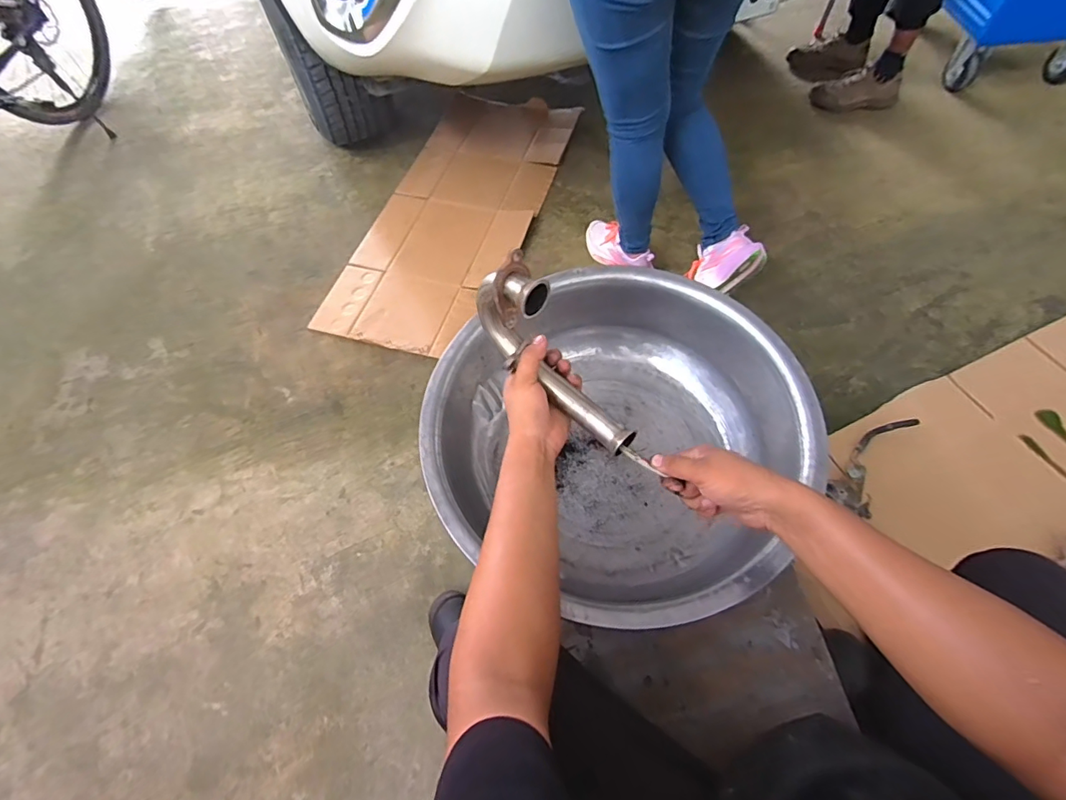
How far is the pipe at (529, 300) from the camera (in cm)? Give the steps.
Endpoints: (505, 262), (619, 454)
Actual size ~ 25.2 cm
Size in the image = sqrt((619 - 505)**2 + (454 - 262)**2) = 223 px
Focal length ~ 490 px
Distance from the camera = focal length * actual size / size in the image = 490 * 25.2 / 223 = 55.4 cm
